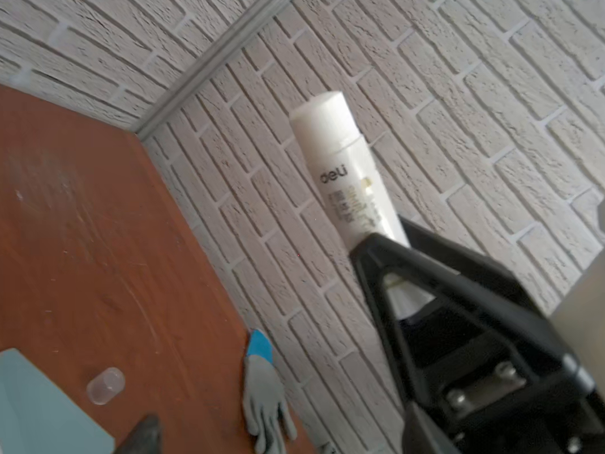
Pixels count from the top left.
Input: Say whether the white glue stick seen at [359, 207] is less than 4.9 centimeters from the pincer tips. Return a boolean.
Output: False
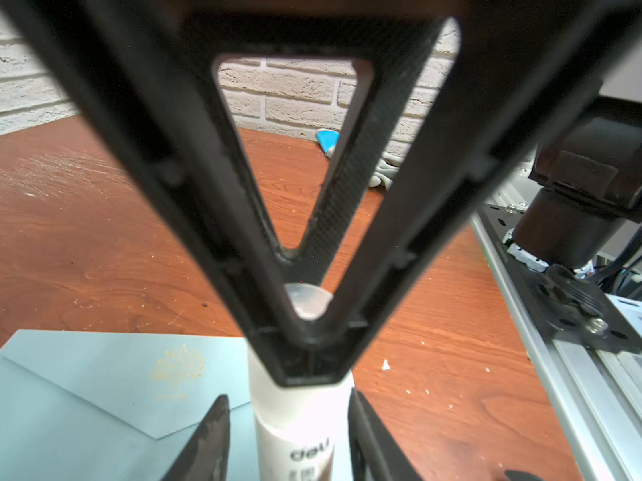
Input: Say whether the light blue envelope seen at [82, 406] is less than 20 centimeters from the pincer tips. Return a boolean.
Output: True
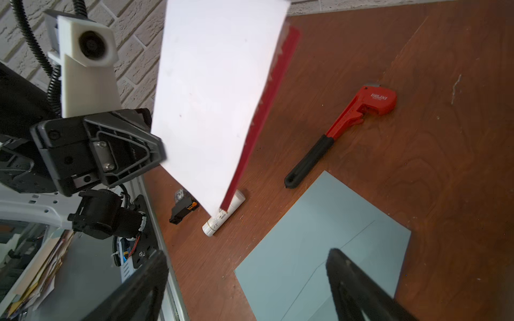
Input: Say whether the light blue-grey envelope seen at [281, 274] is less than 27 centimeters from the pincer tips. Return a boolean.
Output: True
